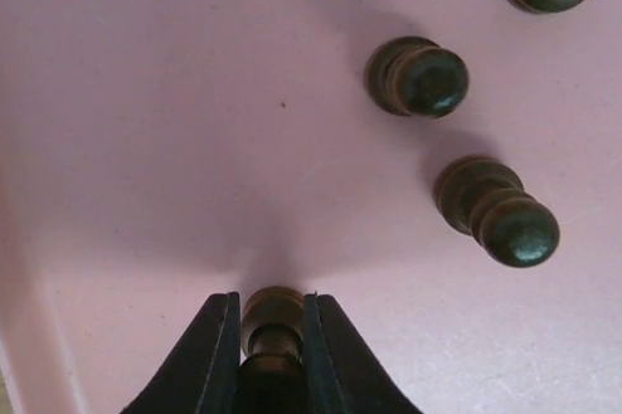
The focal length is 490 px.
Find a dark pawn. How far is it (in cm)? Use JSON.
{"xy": [482, 200], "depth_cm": 8.4}
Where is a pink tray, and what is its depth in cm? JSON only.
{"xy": [141, 25], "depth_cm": 10.0}
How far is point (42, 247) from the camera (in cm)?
11.1
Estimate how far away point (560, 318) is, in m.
0.10
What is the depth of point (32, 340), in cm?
11.0
